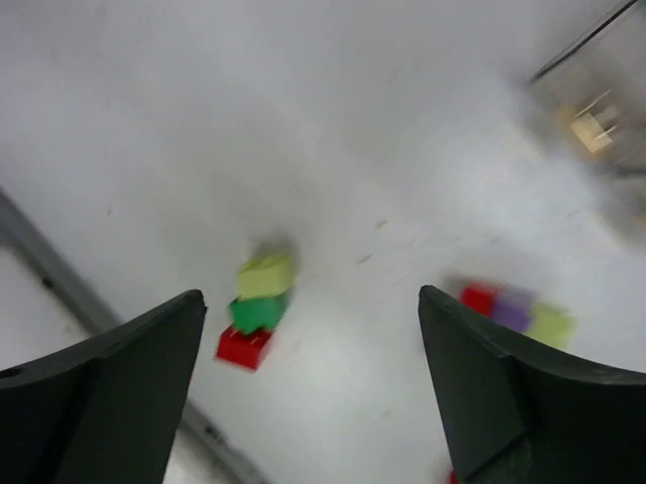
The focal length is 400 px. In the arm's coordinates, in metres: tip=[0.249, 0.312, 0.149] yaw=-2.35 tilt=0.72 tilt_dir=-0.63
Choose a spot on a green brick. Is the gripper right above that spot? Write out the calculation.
Green brick: at (252, 315)
Where the gripper would land: (343, 241)
Error right in the picture ~ -0.058 m
Error up in the picture ~ -0.045 m
Picture right, in the arm's axes = (cos(yaw), sin(yaw)) = (cos(-2.35), sin(-2.35)) = (-0.703, -0.711)
Picture up, in the arm's axes = (-sin(yaw), cos(yaw)) = (0.711, -0.703)
Move = error right * picture right + error up * picture up = -0.058 * (-0.703, -0.711) + (-0.045) * (0.711, -0.703) = (0.009, 0.073) m
New position = tip + move = (0.249, 0.312) + (0.009, 0.073) = (0.258, 0.385) m
Distance to move = sqrt(0.009**2 + 0.073**2) = 0.074 m
Lined up (within 0.02 m)? 0.074 >= 0.02, so no
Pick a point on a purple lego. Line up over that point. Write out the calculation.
Purple lego: at (512, 305)
Where the gripper would land: (343, 241)
Error right in the picture ~ 0.101 m
Error up in the picture ~ -0.030 m
Picture right, in the arm's axes = (cos(yaw), sin(yaw)) = (cos(-2.35), sin(-2.35)) = (-0.703, -0.711)
Picture up, in the arm's axes = (-sin(yaw), cos(yaw)) = (0.711, -0.703)
Move = error right * picture right + error up * picture up = 0.101 * (-0.703, -0.711) + (-0.030) * (0.711, -0.703) = (-0.092, -0.051) m
New position = tip + move = (0.249, 0.312) + (-0.092, -0.051) = (0.157, 0.261) m
Distance to move = sqrt((-0.092)**2 + (-0.051)**2) = 0.105 m
Lined up before the move (within 0.02 m)? 0.105 >= 0.02, so no
